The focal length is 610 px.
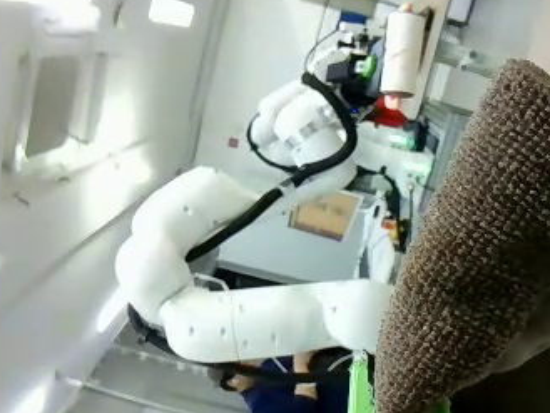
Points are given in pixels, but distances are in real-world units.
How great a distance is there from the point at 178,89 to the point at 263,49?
1126 mm

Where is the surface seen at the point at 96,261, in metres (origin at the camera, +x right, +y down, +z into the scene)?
(-1.255, 0.375, 4.143)

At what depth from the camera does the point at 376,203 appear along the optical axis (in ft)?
9.687

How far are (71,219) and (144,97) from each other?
1172 mm

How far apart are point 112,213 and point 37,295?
42.27 inches

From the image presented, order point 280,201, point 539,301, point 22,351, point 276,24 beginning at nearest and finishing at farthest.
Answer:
1. point 539,301
2. point 280,201
3. point 22,351
4. point 276,24

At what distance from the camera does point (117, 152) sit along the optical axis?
4.131m

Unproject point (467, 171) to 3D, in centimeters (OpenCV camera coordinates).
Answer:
(3.3, -0.6, 10.1)

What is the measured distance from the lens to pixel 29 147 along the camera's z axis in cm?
294.8

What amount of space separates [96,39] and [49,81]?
498 mm

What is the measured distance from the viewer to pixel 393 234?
2.529 meters

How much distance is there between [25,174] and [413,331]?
316.5 cm

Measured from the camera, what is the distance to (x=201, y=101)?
19.080ft

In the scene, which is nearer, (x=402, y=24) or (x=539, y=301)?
(x=539, y=301)

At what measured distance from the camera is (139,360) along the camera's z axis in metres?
4.604

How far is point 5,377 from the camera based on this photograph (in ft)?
10.011

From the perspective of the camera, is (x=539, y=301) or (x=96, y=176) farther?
(x=96, y=176)

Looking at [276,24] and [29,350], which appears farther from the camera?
[276,24]

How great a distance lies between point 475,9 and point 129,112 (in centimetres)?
318.7

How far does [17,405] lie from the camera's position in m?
3.204

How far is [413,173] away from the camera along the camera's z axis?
233.0 centimetres

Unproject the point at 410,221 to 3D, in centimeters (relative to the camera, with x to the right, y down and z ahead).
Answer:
(53.4, 6.0, 238.2)

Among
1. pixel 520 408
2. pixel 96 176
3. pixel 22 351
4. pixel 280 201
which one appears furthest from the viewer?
pixel 96 176
